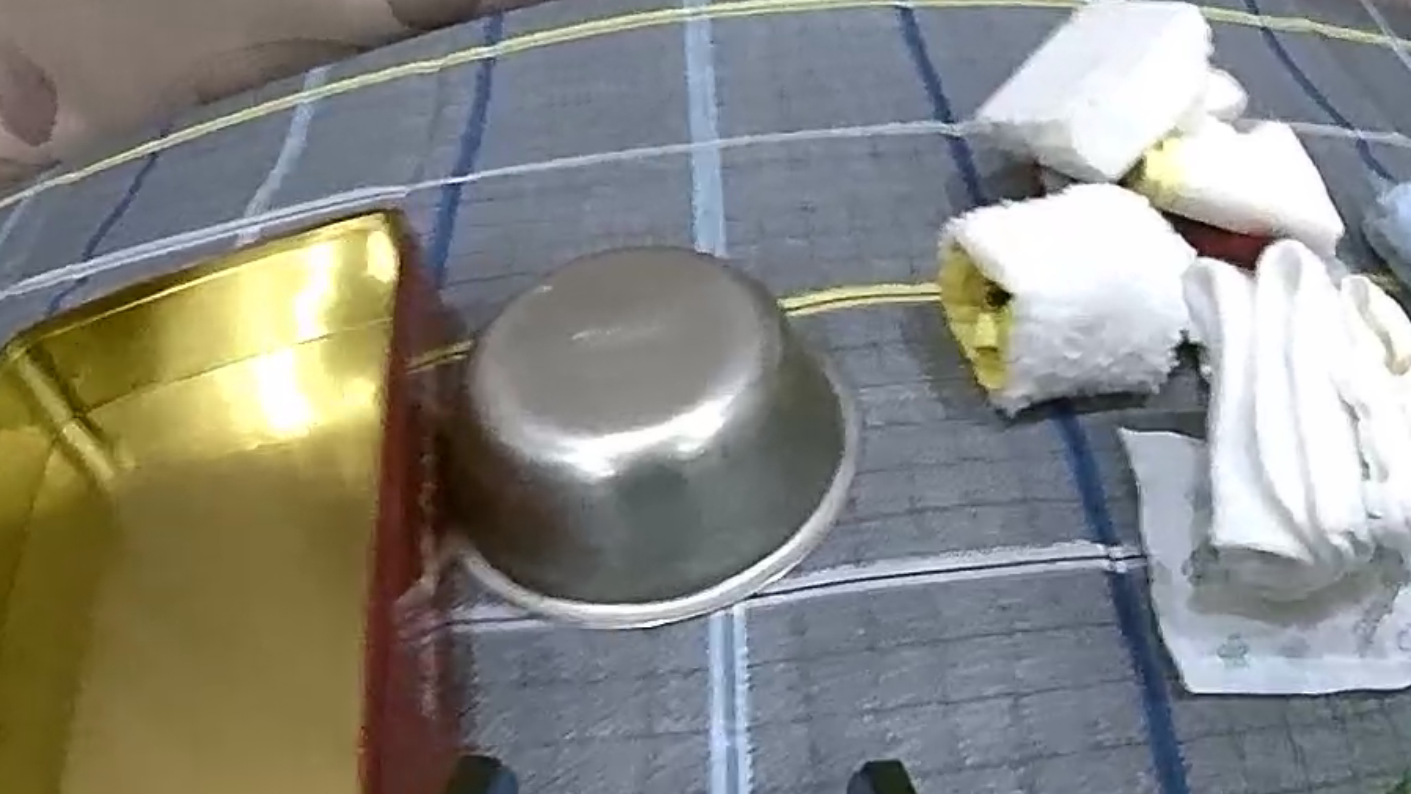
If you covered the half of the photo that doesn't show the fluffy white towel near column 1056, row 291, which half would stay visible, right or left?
right
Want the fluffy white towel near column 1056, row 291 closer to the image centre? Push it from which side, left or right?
right
